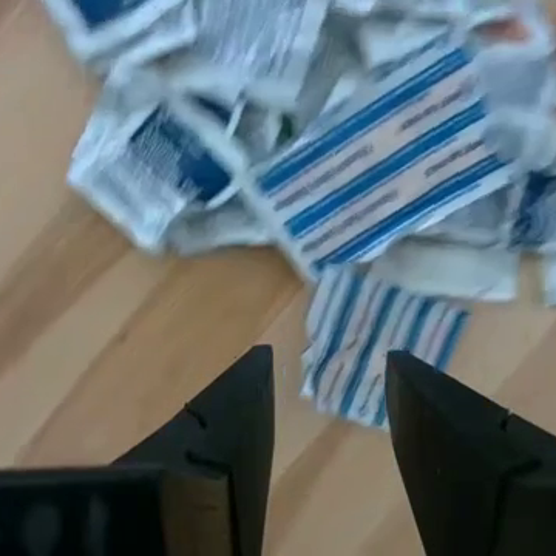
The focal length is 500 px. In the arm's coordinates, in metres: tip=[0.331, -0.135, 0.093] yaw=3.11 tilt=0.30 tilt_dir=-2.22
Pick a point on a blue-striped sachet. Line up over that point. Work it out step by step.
Blue-striped sachet: pixel (376, 335)
Where the gripper would land: (274, 303)
Gap right in the picture ≈ 0.043 m
Gap up in the picture ≈ -0.015 m
Picture right, in the arm's axes = (cos(yaw), sin(yaw)) = (cos(3.11), sin(3.11)) = (-1.000, 0.032)
Picture up, in the arm's axes = (-sin(yaw), cos(yaw)) = (-0.032, -1.000)
Move = gap right × picture right + gap up × picture up = 0.043 × (-1.000, 0.032) + (-0.015) × (-0.032, -1.000) = (-0.043, 0.016) m
Target = tip + move = (0.331, -0.135) + (-0.043, 0.016) = (0.288, -0.119) m
Length of the move = √((-0.043)² + 0.016²) = 0.046 m
Lined up to begin with (within 0.02 m)? 0.046 ≥ 0.02, so no
